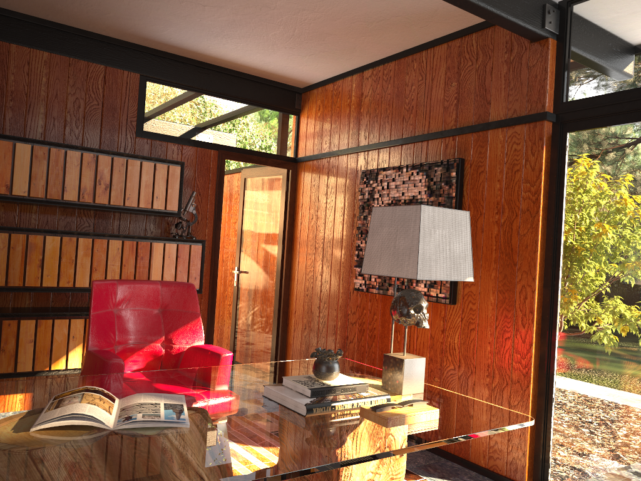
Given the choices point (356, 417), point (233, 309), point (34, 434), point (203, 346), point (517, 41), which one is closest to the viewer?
point (34, 434)

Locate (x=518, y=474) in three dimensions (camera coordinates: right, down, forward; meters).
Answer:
(1.03, 1.22, 2.90)

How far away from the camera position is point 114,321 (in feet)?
9.42

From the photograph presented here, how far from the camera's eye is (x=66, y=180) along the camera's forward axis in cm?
346

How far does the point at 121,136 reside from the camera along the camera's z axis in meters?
3.96

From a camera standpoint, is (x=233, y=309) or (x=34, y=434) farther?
(x=233, y=309)

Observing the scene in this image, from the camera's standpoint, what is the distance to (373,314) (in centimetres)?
390

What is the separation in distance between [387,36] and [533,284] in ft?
5.92

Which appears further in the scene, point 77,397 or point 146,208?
point 146,208

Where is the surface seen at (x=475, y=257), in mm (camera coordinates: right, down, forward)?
(896, 96, 3210)

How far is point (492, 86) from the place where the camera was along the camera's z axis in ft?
10.5

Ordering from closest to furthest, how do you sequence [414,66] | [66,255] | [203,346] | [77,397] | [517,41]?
1. [77,397]
2. [203,346]
3. [517,41]
4. [66,255]
5. [414,66]

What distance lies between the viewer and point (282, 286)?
478 cm

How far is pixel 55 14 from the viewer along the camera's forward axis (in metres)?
3.55

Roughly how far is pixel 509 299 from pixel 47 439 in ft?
7.68

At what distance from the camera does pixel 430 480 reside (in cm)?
295

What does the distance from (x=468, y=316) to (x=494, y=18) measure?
5.28 ft

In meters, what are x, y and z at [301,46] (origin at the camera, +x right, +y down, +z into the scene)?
(-0.13, -1.34, 3.83)

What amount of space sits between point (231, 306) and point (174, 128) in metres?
2.11

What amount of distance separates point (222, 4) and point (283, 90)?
151 cm

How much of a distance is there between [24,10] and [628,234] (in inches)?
147

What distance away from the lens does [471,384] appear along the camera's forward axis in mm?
3174
